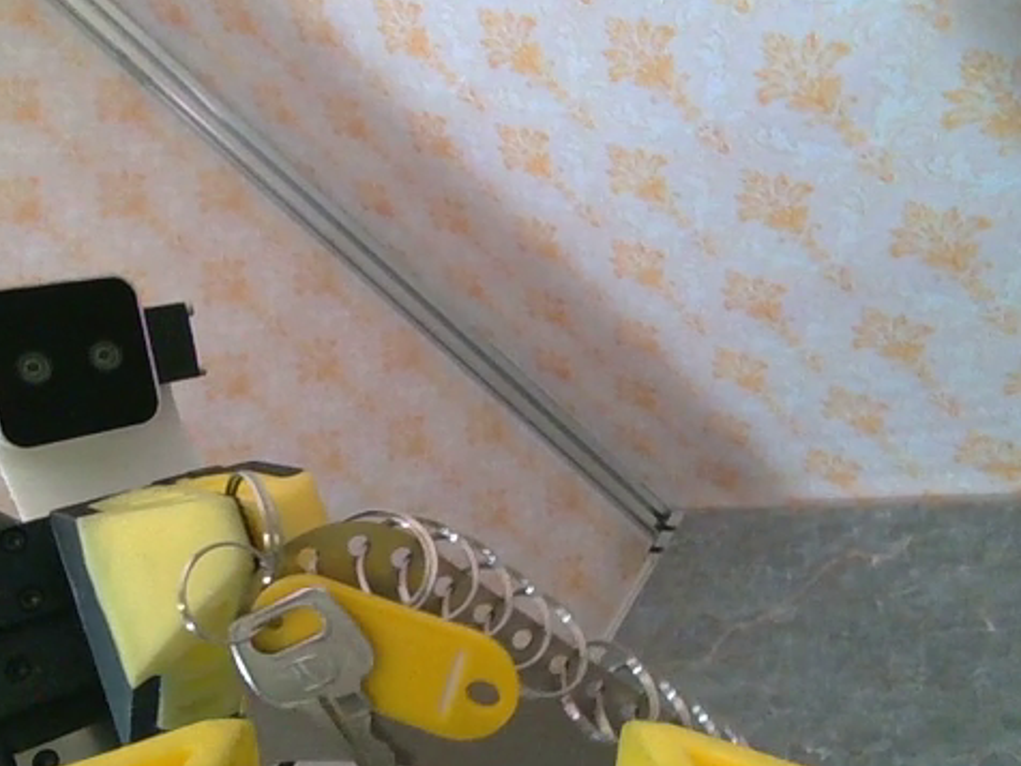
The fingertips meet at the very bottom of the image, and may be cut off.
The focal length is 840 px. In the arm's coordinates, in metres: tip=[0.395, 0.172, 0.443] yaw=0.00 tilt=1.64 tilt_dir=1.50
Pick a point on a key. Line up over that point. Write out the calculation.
Key: at (297, 664)
Spot straight below the gripper: below the image
Gap right in the image ≈ -0.034 m
Gap up in the image ≈ 0.051 m
Image right, in the arm's axes = (cos(yaw), sin(yaw)) = (cos(0.00), sin(0.00)) = (1.000, 0.000)
Image up, in the arm's axes = (-sin(yaw), cos(yaw)) = (0.000, 1.000)
Move = gap right × image right + gap up × image up = -0.034 × (1.000, 0.000) + 0.051 × (0.000, 1.000) = (-0.034, 0.051) m
Target = tip + move = (0.395, 0.172) + (-0.034, 0.051) = (0.361, 0.223) m
Distance to move = √((-0.034)² + 0.051²) = 0.061 m
Lined up already (within 0.02 m)? 0.061 ≥ 0.02, so no
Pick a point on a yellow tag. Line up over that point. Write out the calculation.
Yellow tag: at (421, 676)
Spot straight below the gripper: below the image
Gap right in the image ≈ -0.021 m
Gap up in the image ≈ 0.052 m
Image right, in the arm's axes = (cos(yaw), sin(yaw)) = (cos(0.00), sin(0.00)) = (1.000, 0.000)
Image up, in the arm's axes = (-sin(yaw), cos(yaw)) = (0.000, 1.000)
Move = gap right × image right + gap up × image up = -0.021 × (1.000, 0.000) + 0.052 × (0.000, 1.000) = (-0.021, 0.052) m
Target = tip + move = (0.395, 0.172) + (-0.021, 0.052) = (0.374, 0.224) m
Distance to move = √((-0.021)² + 0.052²) = 0.056 m
Lined up already (within 0.02 m)? 0.056 ≥ 0.02, so no
